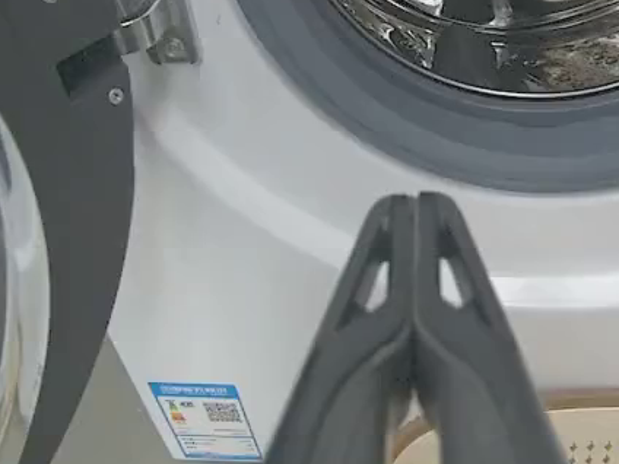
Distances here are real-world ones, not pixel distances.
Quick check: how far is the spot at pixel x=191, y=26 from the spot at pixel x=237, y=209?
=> Somewhere around 11.3 cm.
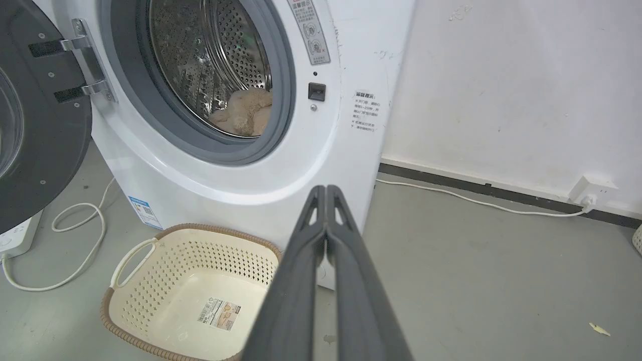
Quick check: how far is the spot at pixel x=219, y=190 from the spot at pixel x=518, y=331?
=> Somewhere around 74.4 cm.
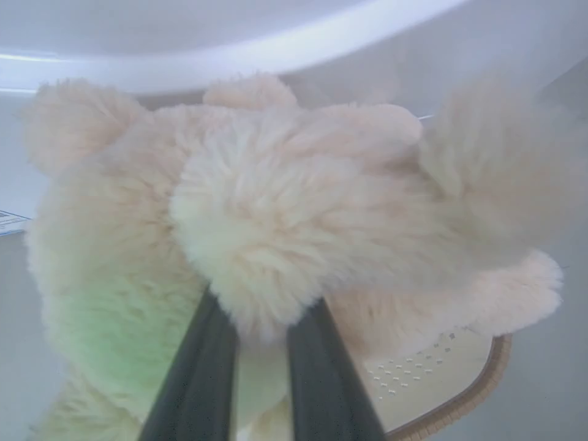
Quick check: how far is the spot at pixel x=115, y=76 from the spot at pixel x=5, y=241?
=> Somewhere around 35.8 cm.
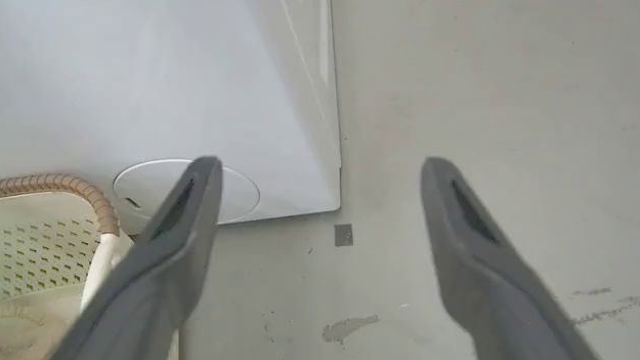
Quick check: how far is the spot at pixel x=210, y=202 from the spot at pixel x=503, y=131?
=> Somewhere around 42.6 cm.
